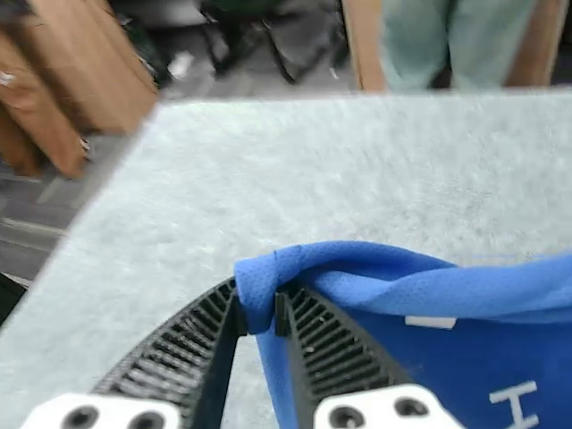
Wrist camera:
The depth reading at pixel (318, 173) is 44 centimeters.
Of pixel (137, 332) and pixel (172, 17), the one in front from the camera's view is pixel (137, 332).
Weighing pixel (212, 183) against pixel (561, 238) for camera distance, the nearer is pixel (561, 238).
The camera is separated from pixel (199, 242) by 43 centimeters.
